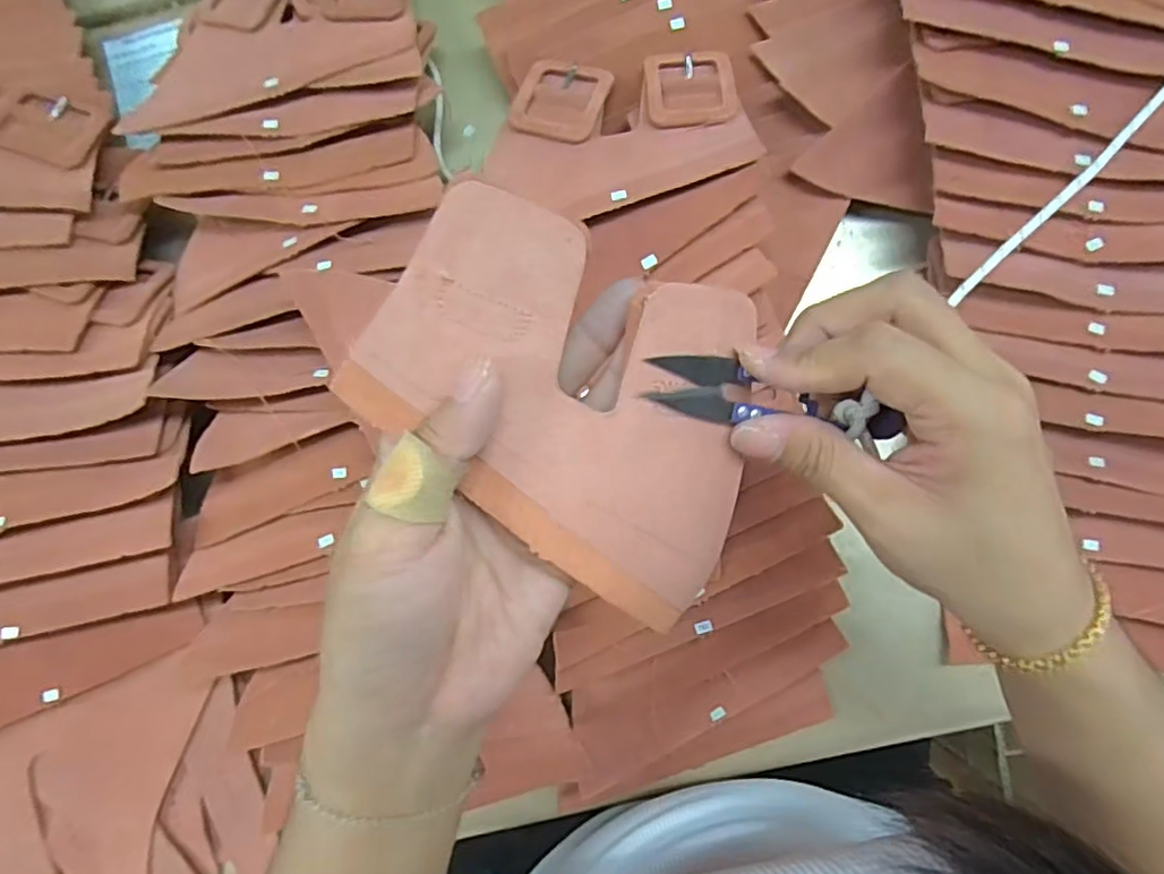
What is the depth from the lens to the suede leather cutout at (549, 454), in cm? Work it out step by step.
Opposite edges: (372, 314), (728, 534)
Actual span across the line of sight ≈ 13.3 cm
Apparent span = √((728 − 372)² + (534 − 314)²) = 418 px
Focal length ≈ 680 px
Distance = focal length × actual span / apparent span = 680 × 13.3 / 418 = 21.6 cm
